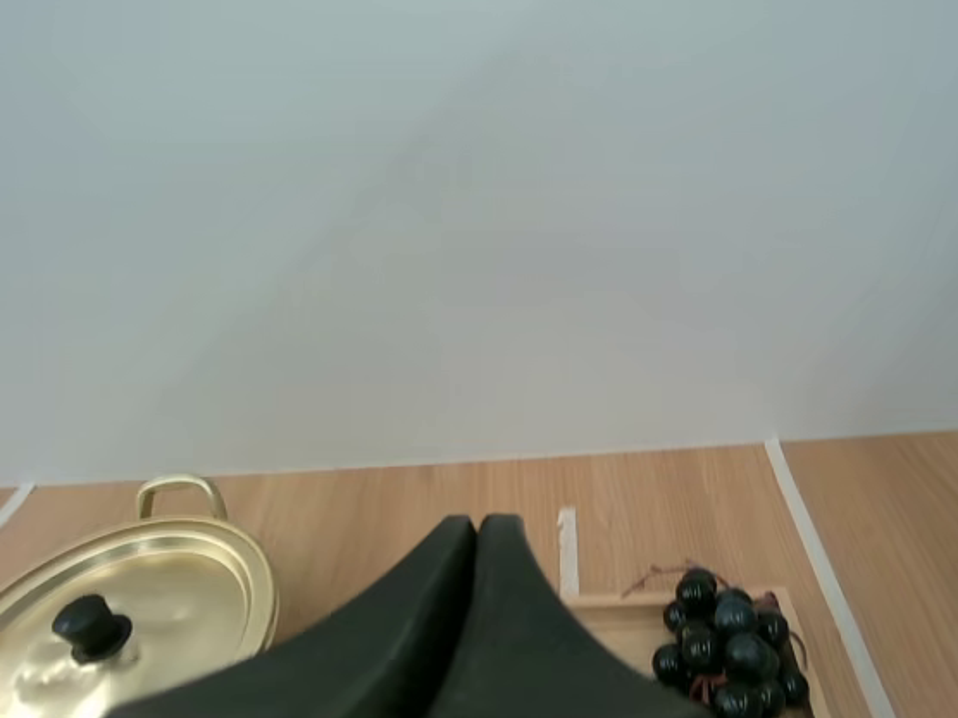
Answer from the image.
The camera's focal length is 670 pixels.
How distant is the wooden tray seen at [626, 624] from the lid seen at [159, 601] in millimeters? A rough figure will do.

262

how far away is the lid from the camera in this shot
[millimeters] A rough figure will do.

360

How long is the black knob, measured along its longest visible side in millimeters? A rough figure will do.

32

Which is farther from the spot the photo was taken from, the black knob or the wooden tray?

wooden tray

